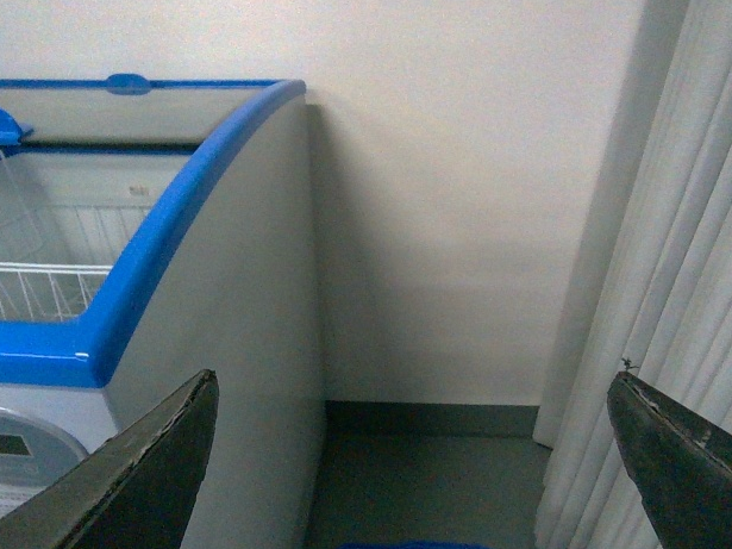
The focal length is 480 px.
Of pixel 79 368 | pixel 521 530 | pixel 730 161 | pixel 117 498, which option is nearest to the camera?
pixel 117 498

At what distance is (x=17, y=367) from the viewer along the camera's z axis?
0.242 m

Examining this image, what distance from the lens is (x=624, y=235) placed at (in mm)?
621

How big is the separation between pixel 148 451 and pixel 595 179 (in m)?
0.782

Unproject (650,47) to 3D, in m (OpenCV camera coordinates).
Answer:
(0.366, -0.293, 0.605)

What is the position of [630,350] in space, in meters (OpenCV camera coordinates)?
(0.344, 0.099, 0.608)

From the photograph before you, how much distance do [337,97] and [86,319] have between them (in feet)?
1.727

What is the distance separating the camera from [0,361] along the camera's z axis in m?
0.242

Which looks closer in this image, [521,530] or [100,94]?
[100,94]

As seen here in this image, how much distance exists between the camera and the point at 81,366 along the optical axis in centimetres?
23.7

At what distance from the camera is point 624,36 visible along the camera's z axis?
62.1cm

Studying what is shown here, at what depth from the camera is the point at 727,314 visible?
1.467ft

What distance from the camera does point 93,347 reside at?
0.240 meters

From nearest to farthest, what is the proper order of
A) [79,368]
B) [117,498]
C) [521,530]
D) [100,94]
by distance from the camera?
[117,498] < [79,368] < [100,94] < [521,530]

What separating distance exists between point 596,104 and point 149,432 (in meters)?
0.744

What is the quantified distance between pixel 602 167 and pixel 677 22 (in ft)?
0.669

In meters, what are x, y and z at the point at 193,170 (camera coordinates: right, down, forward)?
(-0.132, -0.079, 0.364)

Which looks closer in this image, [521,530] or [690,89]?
[690,89]

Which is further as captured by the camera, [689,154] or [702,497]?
[689,154]

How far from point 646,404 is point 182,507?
88 mm

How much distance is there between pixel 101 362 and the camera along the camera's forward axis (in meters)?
0.241

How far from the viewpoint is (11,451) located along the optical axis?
27.6cm
